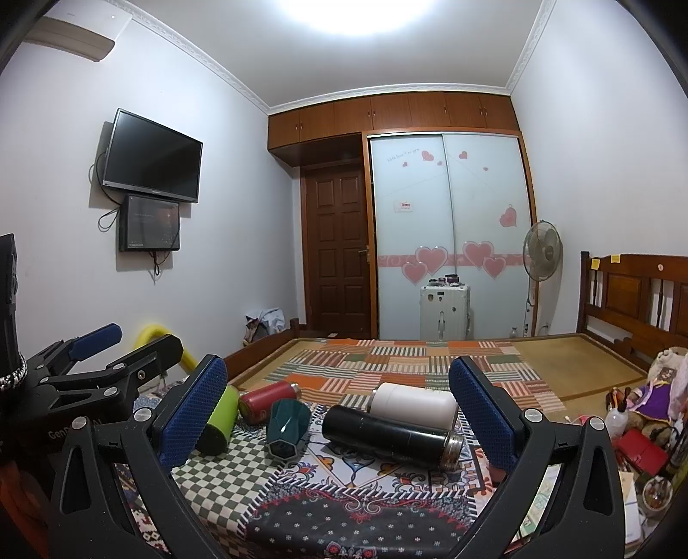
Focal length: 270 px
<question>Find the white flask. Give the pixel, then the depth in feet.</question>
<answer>(415, 404), 1.2 feet</answer>
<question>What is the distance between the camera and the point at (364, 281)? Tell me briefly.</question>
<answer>The point at (364, 281) sits about 9.8 feet away.</answer>
